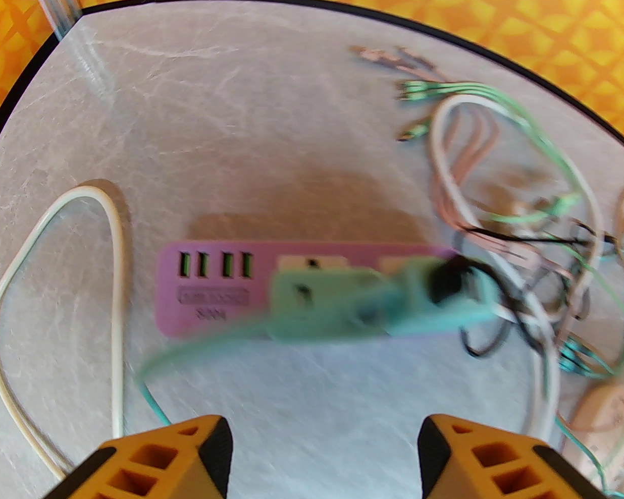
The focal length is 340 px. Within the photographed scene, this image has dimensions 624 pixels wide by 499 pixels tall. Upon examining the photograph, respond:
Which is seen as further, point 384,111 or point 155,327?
point 384,111

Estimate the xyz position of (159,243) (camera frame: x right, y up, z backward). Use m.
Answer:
(-0.092, 0.004, -0.190)

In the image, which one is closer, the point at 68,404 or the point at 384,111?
the point at 68,404

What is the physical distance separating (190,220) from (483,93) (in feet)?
0.826

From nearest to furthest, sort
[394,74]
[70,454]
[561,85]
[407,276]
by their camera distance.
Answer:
[407,276] → [70,454] → [394,74] → [561,85]

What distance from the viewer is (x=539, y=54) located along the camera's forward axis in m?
0.252

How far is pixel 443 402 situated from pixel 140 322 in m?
0.188

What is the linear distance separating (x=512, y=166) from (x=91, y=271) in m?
0.315

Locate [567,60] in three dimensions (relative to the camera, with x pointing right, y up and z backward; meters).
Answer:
(0.283, 0.215, -0.239)

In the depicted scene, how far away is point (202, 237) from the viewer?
0.633 feet

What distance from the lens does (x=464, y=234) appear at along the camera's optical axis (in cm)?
20.1

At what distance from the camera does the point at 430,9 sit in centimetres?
25.4

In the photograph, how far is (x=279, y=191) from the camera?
0.670ft

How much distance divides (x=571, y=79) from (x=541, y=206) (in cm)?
24.8

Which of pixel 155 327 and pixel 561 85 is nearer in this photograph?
pixel 155 327

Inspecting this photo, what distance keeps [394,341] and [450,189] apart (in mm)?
104

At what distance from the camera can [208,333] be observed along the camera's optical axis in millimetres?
151

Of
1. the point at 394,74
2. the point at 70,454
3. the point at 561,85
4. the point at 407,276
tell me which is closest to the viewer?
the point at 407,276

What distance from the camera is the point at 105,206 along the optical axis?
0.181 m

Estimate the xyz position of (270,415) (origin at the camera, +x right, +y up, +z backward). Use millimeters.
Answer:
(-23, -92, -171)

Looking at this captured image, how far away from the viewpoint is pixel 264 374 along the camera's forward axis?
0.581 ft

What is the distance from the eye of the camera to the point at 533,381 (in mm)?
187

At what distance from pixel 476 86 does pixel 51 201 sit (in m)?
0.354
